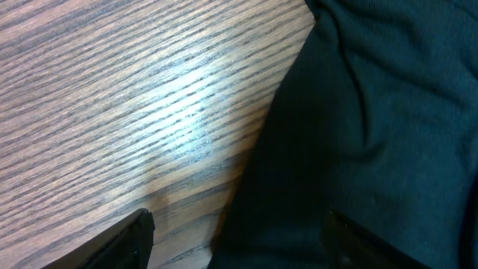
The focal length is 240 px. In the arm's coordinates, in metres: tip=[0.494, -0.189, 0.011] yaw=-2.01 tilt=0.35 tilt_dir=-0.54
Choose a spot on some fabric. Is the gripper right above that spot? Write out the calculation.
Fabric: at (366, 153)
Where the gripper would land: (235, 207)
Gap right in the picture ~ 0.059 m
Gap up in the picture ~ 0.025 m
Picture right, in the arm's axes = (cos(yaw), sin(yaw)) = (cos(-2.01), sin(-2.01)) = (-0.425, -0.905)
Picture up, in the arm's axes = (-sin(yaw), cos(yaw)) = (0.905, -0.425)
Move = gap right * picture right + gap up * picture up = 0.059 * (-0.425, -0.905) + 0.025 * (0.905, -0.425) = (-0.002, -0.064) m
Target = tip + move = (0.494, -0.189) + (-0.002, -0.064) = (0.492, -0.253) m
Length of the move = sqrt((-0.002)**2 + (-0.064)**2) = 0.064 m
Lined up (within 0.02 m)? 0.064 >= 0.02, so no
